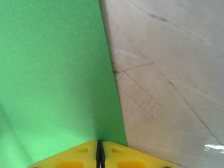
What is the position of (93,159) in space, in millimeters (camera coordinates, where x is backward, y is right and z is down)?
(-69, -7, 30)

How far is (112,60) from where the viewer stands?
0.062 meters

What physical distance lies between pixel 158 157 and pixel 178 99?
1.32 inches

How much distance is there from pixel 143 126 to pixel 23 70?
2.55 inches

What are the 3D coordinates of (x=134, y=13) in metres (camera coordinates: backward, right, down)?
(-0.050, 0.006, -0.020)

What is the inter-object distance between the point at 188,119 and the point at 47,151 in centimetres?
10.6

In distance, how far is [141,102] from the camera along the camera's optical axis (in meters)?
0.066

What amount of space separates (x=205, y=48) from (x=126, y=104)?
0.034 m

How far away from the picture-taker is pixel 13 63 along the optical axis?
8.7 cm

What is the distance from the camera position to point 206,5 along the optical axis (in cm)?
4.3

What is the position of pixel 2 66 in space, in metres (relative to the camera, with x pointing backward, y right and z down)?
(-0.093, -0.061, -0.010)

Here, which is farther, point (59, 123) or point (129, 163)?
point (59, 123)

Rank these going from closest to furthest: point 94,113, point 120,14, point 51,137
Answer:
point 120,14 → point 94,113 → point 51,137

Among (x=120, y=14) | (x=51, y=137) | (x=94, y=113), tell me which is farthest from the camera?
(x=51, y=137)

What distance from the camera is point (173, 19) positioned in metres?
0.047

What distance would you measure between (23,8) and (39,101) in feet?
0.163

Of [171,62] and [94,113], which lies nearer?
[171,62]

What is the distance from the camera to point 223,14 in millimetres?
43

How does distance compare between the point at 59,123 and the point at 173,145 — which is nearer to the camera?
the point at 173,145

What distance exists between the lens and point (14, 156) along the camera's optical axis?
0.147 m

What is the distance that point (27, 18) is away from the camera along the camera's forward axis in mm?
67

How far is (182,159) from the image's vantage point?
0.073 meters

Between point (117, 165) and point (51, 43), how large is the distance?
5.6cm
